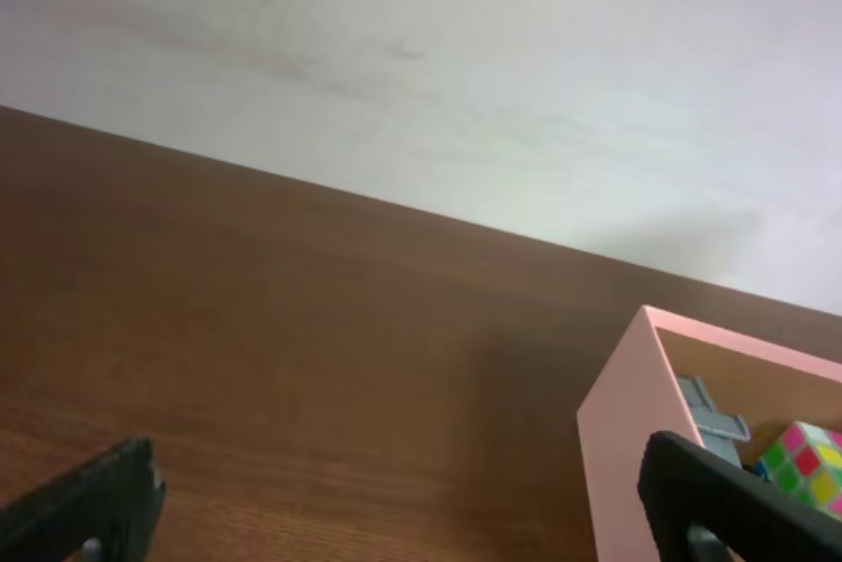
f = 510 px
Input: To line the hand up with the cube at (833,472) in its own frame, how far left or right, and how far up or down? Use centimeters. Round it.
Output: right: 24 centimeters / down: 15 centimeters
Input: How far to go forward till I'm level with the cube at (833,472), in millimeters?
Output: roughly 137 millimeters
